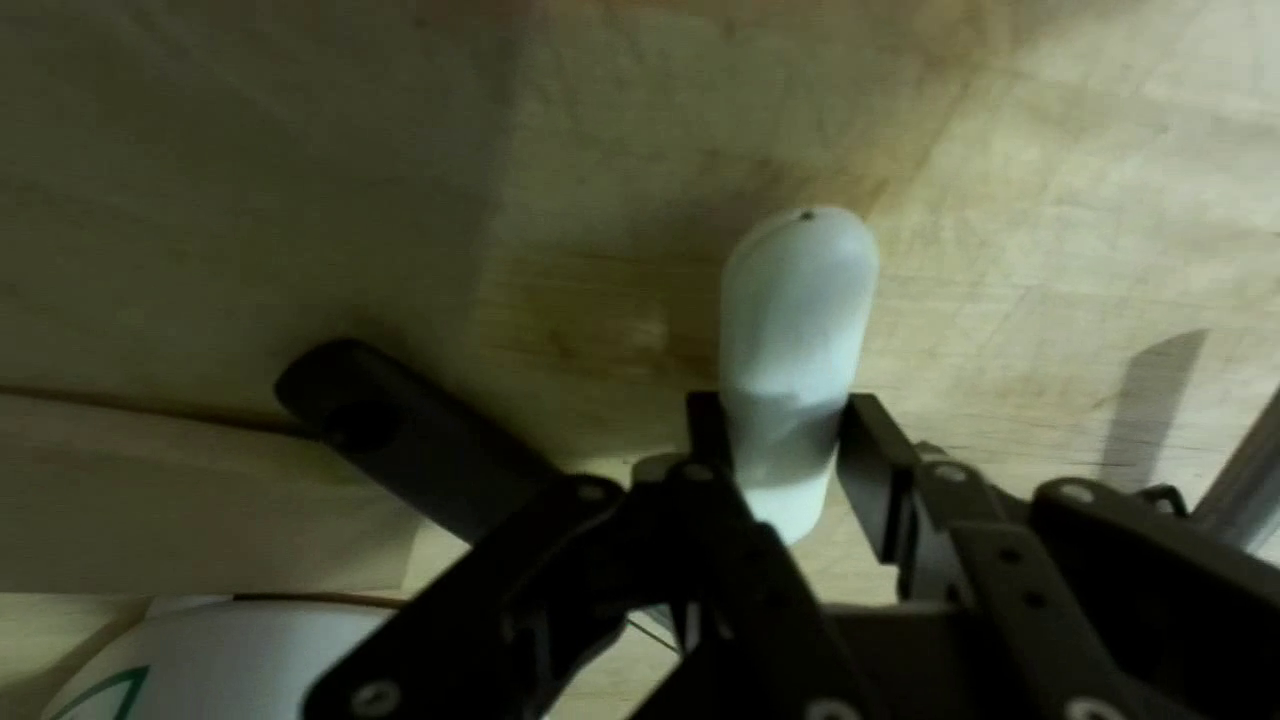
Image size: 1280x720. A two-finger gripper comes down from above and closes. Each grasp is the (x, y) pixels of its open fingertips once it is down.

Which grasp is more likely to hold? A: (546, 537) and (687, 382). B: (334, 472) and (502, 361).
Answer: B

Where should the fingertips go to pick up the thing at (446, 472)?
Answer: [[342, 468], [505, 370]]

